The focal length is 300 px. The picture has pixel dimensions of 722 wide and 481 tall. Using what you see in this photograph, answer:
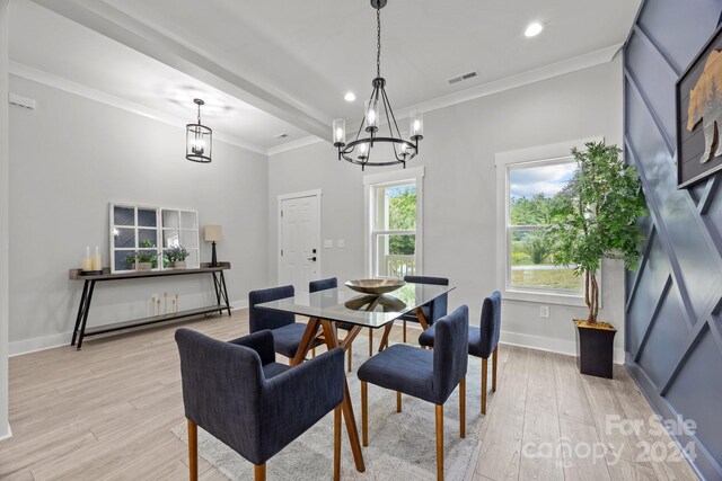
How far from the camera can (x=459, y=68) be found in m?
3.22

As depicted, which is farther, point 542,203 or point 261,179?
point 261,179

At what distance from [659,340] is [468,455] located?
5.42ft

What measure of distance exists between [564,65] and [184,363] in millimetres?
4099

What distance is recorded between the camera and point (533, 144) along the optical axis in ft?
10.8

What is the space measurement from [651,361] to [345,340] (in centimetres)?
230

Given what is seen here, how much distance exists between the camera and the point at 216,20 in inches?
98.7

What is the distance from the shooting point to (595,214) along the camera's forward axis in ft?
9.01

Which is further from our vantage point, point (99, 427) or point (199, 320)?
point (199, 320)

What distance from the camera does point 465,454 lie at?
5.48 feet

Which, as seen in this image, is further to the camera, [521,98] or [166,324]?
[166,324]

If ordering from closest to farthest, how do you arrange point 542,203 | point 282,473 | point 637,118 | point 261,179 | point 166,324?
1. point 282,473
2. point 637,118
3. point 542,203
4. point 166,324
5. point 261,179

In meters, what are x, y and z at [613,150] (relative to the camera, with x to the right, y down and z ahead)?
(2.19, -0.78, 2.62)

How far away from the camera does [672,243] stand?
1.96 metres

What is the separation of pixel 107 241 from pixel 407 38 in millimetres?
4291

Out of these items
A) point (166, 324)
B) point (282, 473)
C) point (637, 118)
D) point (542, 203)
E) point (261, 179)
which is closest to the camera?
point (282, 473)

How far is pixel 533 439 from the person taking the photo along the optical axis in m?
1.80

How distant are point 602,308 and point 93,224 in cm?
586

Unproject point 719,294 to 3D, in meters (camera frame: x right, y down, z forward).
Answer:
(1.70, 0.26, 1.43)

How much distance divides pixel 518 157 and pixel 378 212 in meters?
1.99

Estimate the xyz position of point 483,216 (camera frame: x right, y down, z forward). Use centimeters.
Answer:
(145, -28, 358)

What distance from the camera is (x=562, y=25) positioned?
2.60 meters

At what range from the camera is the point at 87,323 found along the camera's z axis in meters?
3.72
